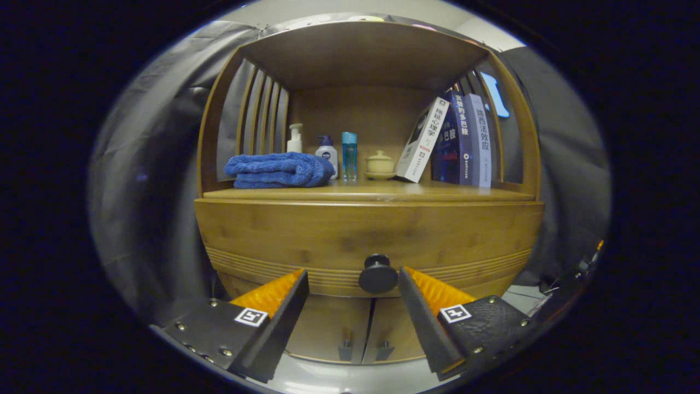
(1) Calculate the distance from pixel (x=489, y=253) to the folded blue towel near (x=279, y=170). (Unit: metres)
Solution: It comes to 0.351 metres.
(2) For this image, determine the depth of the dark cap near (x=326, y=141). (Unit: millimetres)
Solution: 478 millimetres, roughly.
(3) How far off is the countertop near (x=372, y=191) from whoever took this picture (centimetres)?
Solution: That's 21.8 centimetres.
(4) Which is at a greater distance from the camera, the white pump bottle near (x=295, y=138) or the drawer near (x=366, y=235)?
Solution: That's the white pump bottle.
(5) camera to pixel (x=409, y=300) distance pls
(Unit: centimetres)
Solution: Pixel (x=409, y=300) sits about 11.0 centimetres away.
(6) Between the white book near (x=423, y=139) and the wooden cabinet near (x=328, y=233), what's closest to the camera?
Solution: The closer one is the wooden cabinet.
